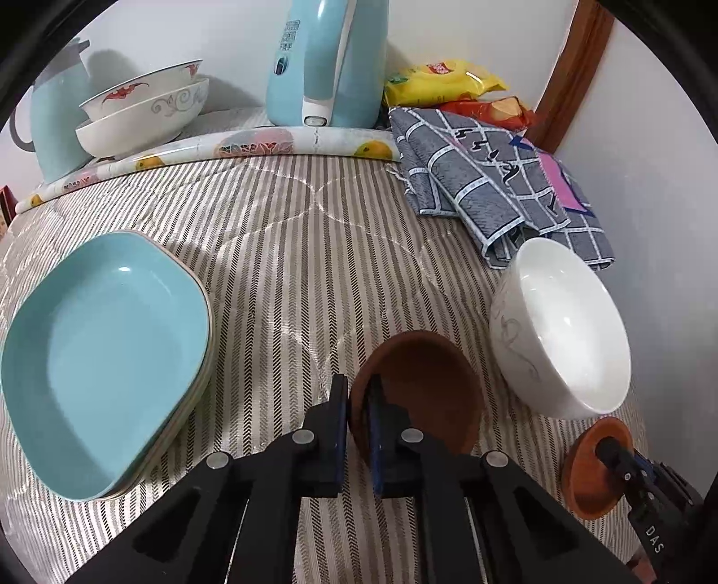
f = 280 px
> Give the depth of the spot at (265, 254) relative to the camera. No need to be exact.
18 cm
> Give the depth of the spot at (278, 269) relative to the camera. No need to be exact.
17 cm
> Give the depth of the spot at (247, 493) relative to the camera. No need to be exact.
6 cm
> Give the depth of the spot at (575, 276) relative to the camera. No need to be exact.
16 cm
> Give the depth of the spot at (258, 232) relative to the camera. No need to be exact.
19 cm
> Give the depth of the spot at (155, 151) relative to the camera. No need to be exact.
20 cm
